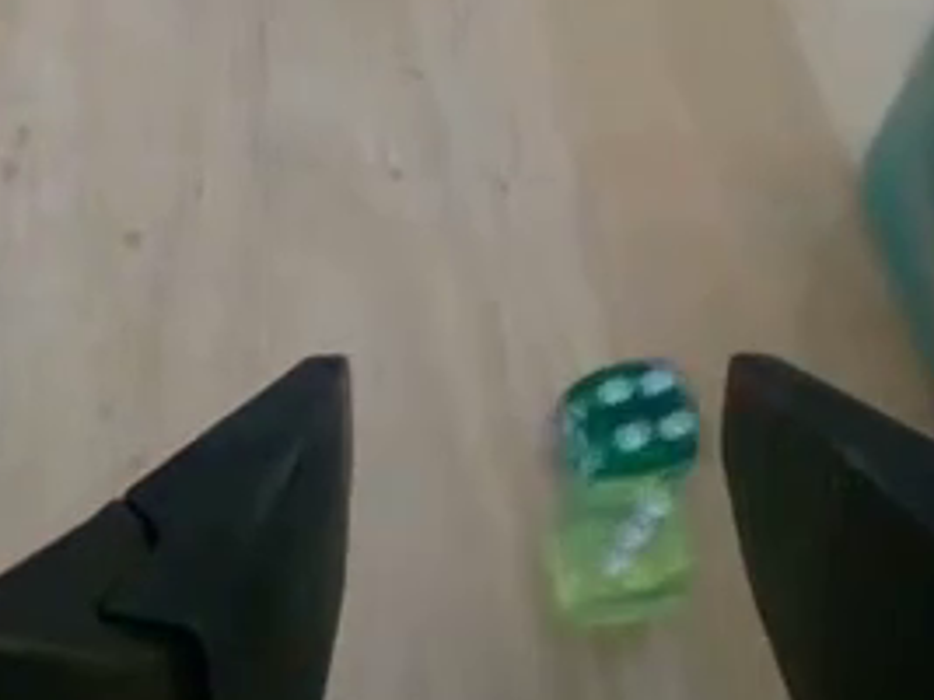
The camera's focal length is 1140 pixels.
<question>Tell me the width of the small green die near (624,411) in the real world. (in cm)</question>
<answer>~1.7 centimeters</answer>
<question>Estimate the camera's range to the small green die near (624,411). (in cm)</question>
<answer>~13.9 centimeters</answer>
